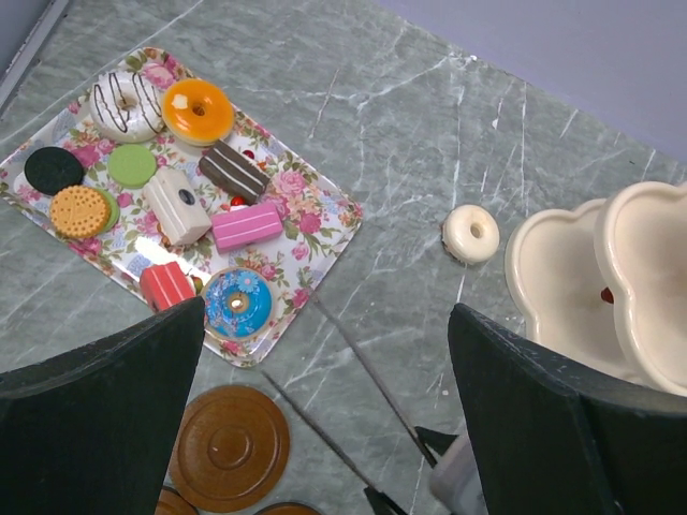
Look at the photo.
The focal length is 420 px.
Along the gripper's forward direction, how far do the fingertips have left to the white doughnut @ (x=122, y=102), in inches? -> 11.7 inches.
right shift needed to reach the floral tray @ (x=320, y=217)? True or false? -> False.
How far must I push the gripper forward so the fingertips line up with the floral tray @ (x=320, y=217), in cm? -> 24.9 centimeters.
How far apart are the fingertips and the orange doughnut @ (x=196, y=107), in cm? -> 35.5 centimeters.
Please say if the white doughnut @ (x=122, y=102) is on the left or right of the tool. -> Left.
